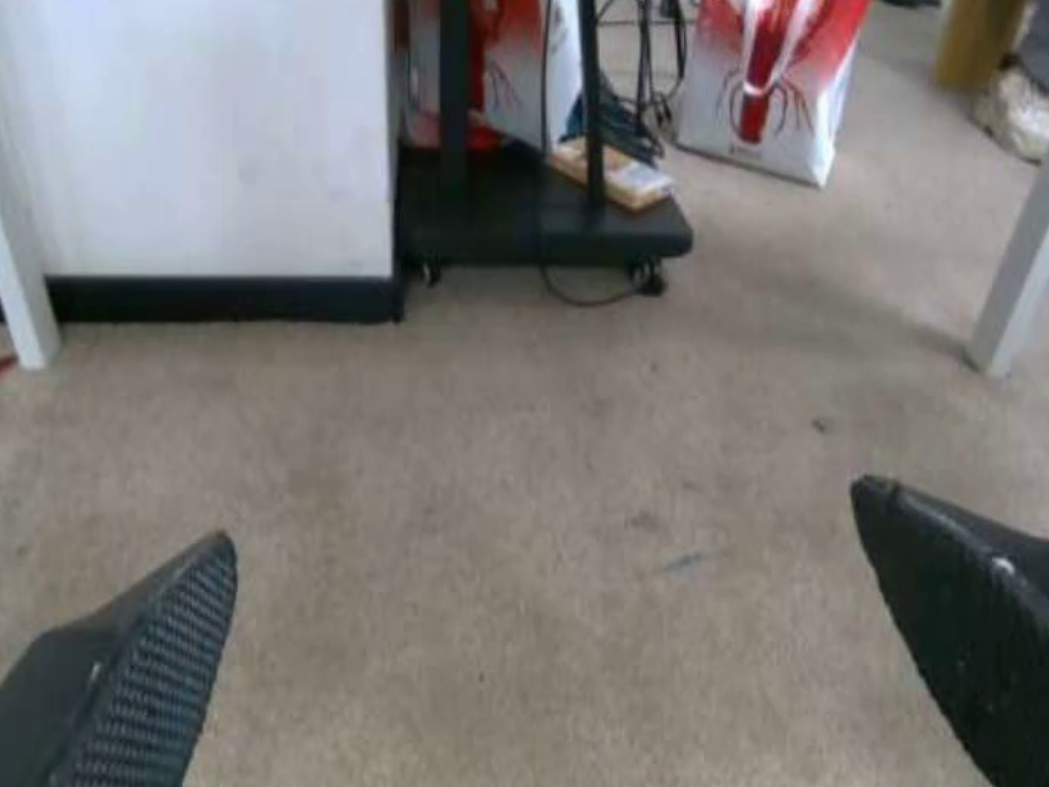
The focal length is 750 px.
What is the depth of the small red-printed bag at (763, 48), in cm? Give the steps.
Physical span ≈ 28.3 cm
Edges: (691, 33), (851, 68)
Apparent span = √((851 - 691)² + (68 - 33)²) = 164 px
Depth = focal length × physical span / apparent span = 750 × 28.3 / 164 = 129.4 cm
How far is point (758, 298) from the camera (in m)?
1.07
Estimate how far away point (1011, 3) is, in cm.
178.1
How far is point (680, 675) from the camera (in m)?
0.62
